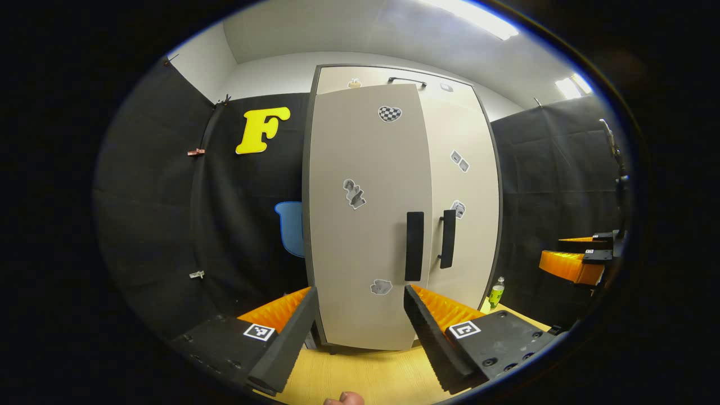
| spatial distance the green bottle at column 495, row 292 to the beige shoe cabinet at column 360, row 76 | 104.3 centimetres. |
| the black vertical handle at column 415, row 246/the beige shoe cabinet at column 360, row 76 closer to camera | The black vertical handle. |
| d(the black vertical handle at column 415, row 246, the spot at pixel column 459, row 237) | 15.5 centimetres. |
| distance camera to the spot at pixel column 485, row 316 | 6.4 centimetres. |
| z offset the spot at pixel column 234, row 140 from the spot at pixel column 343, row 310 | 38.5 centimetres. |
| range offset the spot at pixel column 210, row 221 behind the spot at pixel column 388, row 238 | 34.4 centimetres. |
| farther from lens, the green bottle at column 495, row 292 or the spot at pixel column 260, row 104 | The spot at pixel column 260, row 104. |
